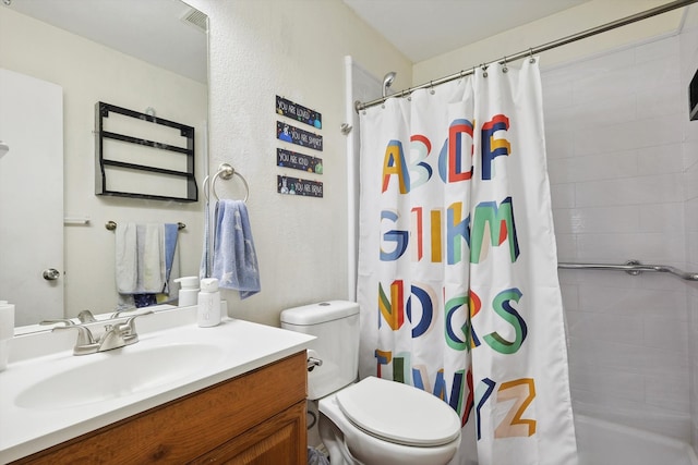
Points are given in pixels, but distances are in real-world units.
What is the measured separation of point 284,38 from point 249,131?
510 millimetres

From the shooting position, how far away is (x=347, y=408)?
1.19 m

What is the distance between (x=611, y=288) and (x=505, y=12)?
166 cm

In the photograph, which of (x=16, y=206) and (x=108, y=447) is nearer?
(x=108, y=447)

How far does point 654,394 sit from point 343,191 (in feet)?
6.09

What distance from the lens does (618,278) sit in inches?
68.0

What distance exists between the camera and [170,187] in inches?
44.2

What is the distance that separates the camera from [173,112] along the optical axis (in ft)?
3.71

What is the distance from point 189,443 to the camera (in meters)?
0.67

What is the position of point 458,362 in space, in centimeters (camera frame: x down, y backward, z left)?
(57, -145, -48)

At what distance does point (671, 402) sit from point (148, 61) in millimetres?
2652

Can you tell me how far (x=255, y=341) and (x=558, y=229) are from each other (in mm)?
1763

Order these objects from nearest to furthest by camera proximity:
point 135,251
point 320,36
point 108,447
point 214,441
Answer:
point 108,447, point 214,441, point 135,251, point 320,36

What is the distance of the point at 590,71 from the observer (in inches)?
71.7

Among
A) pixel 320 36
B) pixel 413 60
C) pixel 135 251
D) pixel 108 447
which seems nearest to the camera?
pixel 108 447

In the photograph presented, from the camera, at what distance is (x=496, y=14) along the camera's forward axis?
76.3 inches

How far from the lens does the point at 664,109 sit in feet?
5.37

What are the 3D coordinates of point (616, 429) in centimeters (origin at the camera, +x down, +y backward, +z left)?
(99, -165, -134)

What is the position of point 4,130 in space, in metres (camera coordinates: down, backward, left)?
(-0.25, -0.81, 0.84)

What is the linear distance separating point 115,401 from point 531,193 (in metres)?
1.45

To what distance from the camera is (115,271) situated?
980mm

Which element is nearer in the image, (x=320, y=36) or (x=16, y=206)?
(x=16, y=206)

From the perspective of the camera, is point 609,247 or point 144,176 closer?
point 144,176
